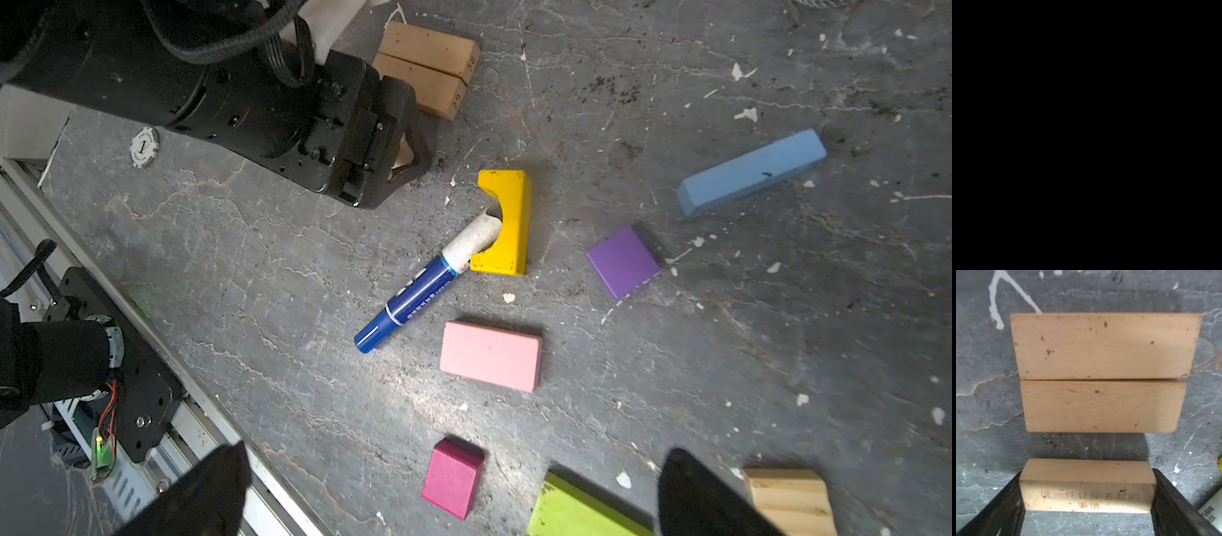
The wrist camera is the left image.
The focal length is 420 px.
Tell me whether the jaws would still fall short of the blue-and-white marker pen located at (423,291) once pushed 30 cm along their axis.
no
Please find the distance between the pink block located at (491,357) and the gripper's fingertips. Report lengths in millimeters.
approx. 164 mm
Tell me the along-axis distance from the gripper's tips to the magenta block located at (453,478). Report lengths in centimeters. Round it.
approx. 10 cm
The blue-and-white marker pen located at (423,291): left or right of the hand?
left
